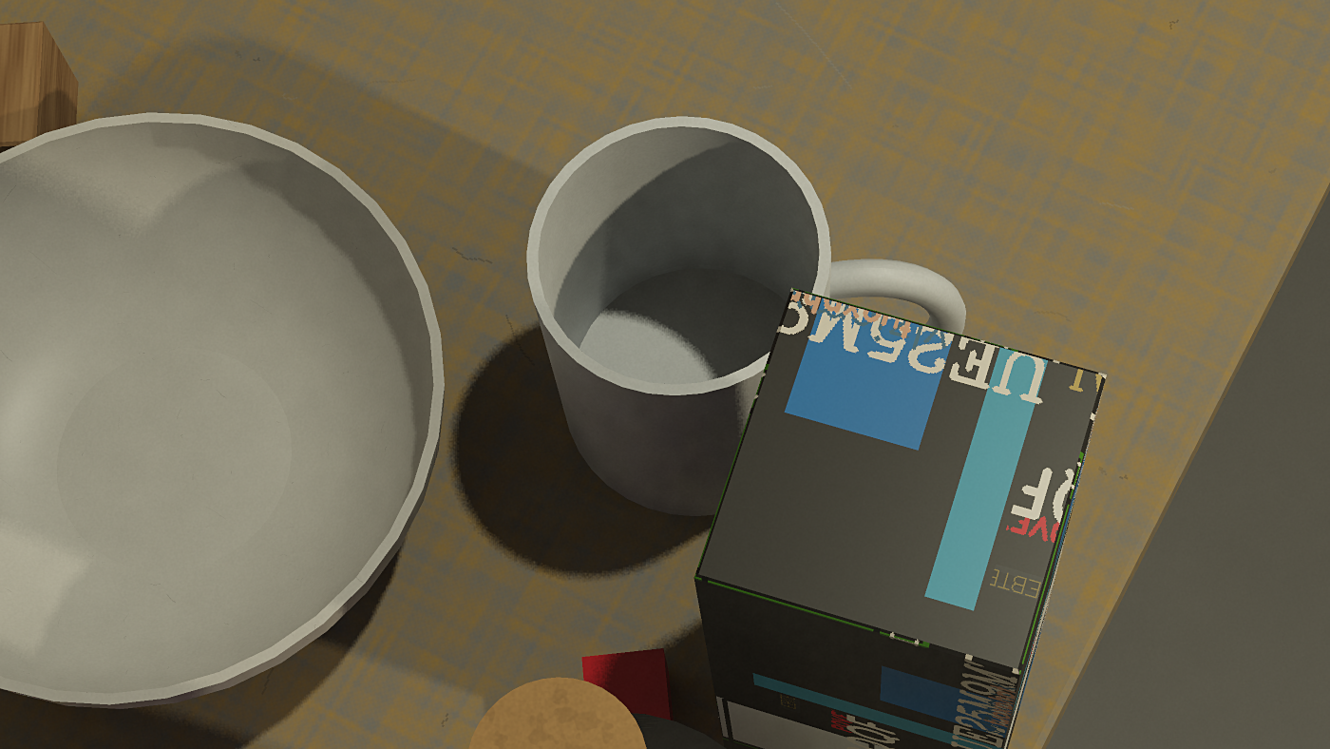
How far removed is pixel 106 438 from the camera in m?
0.783

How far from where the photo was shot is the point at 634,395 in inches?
26.82

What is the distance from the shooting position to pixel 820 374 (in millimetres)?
570

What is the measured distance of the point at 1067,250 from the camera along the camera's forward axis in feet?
2.591

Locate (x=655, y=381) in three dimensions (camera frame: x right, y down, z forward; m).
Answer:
(-0.003, 0.002, 0.778)

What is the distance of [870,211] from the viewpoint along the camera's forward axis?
79.8cm

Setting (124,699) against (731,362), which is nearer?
(124,699)

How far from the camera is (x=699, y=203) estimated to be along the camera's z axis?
2.454 feet

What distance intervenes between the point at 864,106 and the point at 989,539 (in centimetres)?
28.2

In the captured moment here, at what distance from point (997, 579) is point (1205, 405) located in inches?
9.34

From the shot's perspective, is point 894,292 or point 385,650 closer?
point 894,292

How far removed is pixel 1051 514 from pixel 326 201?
11.31 inches

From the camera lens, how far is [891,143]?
80.6 cm

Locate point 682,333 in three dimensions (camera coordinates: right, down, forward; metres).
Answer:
(0.005, -0.012, 0.783)

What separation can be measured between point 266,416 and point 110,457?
47 millimetres

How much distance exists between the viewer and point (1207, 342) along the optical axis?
2.547ft

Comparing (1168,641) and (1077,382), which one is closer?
(1077,382)
